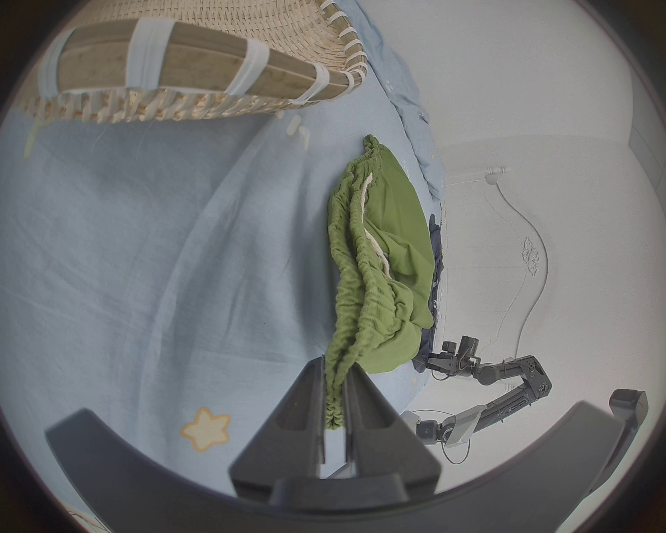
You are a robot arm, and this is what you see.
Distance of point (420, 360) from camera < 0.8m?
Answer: Yes
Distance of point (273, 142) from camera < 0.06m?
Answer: No
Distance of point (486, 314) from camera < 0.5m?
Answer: No
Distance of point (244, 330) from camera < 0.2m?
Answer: Yes
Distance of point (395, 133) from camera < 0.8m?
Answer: Yes
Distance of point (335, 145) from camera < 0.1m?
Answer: No
